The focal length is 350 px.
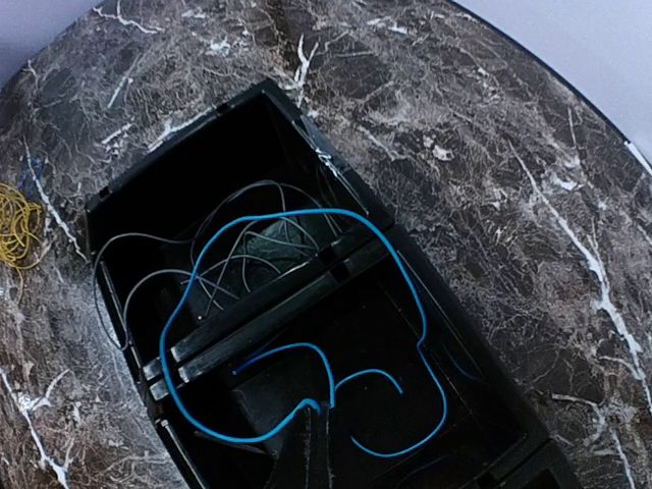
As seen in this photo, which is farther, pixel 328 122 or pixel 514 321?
pixel 328 122

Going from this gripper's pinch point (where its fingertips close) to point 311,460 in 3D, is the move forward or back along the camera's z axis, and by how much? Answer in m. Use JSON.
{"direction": "back", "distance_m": 0.025}

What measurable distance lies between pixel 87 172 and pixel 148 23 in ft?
0.818

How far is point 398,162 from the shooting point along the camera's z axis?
251 millimetres

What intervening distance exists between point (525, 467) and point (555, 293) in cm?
13.6

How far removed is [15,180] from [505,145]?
540 millimetres

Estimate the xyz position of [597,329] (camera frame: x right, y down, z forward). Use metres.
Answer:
(0.200, 0.060, 0.188)

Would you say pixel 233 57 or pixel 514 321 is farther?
pixel 233 57

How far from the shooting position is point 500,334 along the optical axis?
7.90 inches

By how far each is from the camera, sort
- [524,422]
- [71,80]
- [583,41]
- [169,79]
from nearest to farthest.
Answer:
[524,422]
[583,41]
[169,79]
[71,80]

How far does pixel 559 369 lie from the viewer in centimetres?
18.5

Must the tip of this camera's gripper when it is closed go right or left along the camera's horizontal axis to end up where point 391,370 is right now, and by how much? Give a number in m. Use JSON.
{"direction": "right", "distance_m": 0.046}

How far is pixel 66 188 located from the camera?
29.8 centimetres

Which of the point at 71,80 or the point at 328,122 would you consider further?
the point at 71,80

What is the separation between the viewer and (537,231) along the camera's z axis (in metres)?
0.218

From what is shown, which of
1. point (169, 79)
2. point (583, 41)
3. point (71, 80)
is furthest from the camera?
point (71, 80)

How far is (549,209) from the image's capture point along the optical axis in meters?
0.222

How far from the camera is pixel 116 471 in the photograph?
20.1cm

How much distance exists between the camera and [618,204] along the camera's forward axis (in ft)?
0.699

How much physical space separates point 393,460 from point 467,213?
172 millimetres

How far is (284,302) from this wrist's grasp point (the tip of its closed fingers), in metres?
0.062

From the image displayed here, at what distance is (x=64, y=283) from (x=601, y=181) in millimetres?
478

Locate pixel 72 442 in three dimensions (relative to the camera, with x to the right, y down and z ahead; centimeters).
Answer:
(-20.4, 16.6, 21.1)

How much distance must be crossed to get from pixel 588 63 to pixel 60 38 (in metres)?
0.792

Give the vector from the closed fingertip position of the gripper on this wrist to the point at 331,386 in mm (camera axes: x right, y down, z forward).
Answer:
(9, 33, 105)

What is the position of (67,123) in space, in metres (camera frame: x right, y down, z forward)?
(-0.306, -0.149, 0.337)

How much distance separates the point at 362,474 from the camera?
180mm
